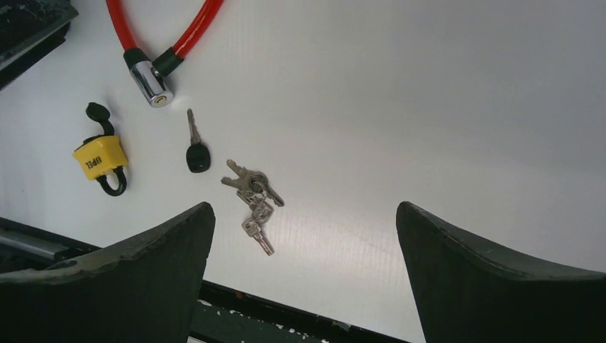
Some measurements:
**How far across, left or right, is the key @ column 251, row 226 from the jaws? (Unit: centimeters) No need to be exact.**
Left: 5cm.

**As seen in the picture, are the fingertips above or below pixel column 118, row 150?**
Below.

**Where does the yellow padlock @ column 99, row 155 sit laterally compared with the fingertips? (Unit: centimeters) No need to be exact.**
Left: 22cm.

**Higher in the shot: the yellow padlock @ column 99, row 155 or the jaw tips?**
The yellow padlock @ column 99, row 155.

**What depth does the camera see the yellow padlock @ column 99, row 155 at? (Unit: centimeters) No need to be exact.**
32cm.

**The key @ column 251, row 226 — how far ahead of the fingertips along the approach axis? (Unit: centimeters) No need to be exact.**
6cm.

